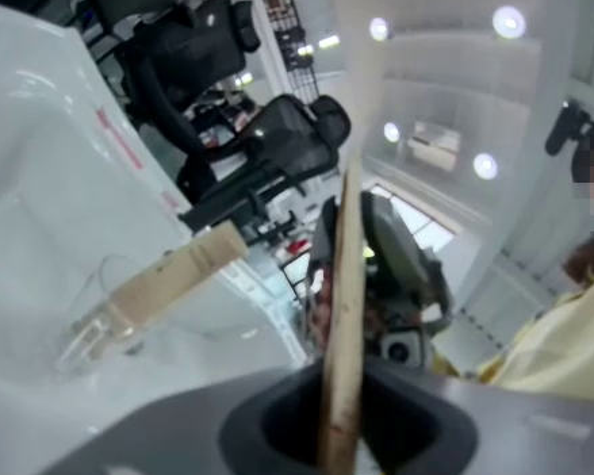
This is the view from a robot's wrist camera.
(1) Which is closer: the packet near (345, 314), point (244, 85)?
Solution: The packet near (345, 314)
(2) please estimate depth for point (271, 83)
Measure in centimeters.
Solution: 452cm
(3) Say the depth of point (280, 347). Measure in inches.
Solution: 16in
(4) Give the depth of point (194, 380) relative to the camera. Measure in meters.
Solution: 0.25m
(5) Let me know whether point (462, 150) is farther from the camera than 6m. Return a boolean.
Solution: False
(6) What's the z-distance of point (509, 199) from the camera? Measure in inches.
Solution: 52in
